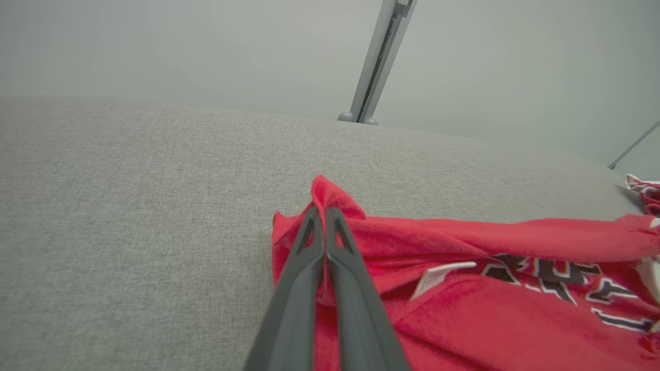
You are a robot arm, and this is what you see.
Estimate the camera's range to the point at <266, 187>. Relative to the camera, the point at <266, 187> sits at a depth of 20.6cm.
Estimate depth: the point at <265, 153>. By my estimate, the point at <265, 153> is 24.4cm from the camera.
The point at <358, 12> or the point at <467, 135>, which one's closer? In the comparison between the point at <467, 135> and the point at <358, 12>, the closer to the camera is the point at <358, 12>.
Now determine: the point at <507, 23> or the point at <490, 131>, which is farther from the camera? Of the point at <507, 23> and the point at <490, 131>, the one farther from the camera is the point at <490, 131>.
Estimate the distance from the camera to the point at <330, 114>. The range from the camera to the point at <330, 114> is 66.1cm.
